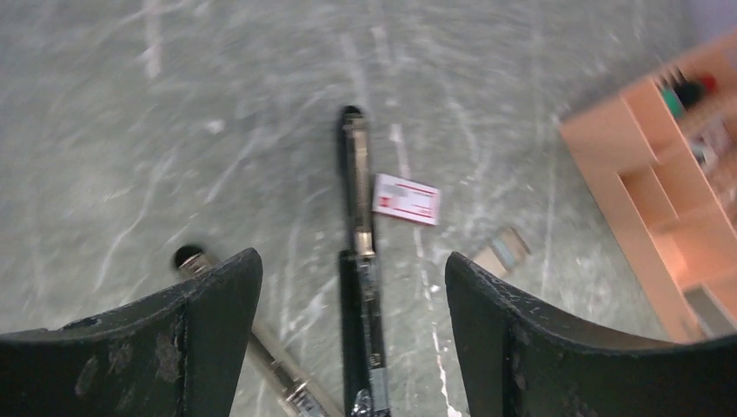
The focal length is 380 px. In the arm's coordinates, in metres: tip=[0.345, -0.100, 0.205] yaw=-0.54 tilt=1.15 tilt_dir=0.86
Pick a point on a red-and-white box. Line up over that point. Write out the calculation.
Red-and-white box: pixel (405, 200)
Where the gripper would land: (280, 277)
Offset right in the image ≈ 0.116 m
Offset up in the image ≈ 0.079 m
Image right, in the arm's axes = (cos(yaw), sin(yaw)) = (cos(-0.54), sin(-0.54)) = (0.858, -0.514)
Image up, in the arm's axes = (-sin(yaw), cos(yaw)) = (0.514, 0.858)
Move = offset right * image right + offset up * image up = 0.116 * (0.858, -0.514) + 0.079 * (0.514, 0.858) = (0.140, 0.008) m
Target = tip + move = (0.345, -0.100) + (0.140, 0.008) = (0.485, -0.092) m
Length of the move = sqrt(0.140^2 + 0.008^2) = 0.140 m
Lined up before moving (within 0.02 m)? 0.140 >= 0.02, so no
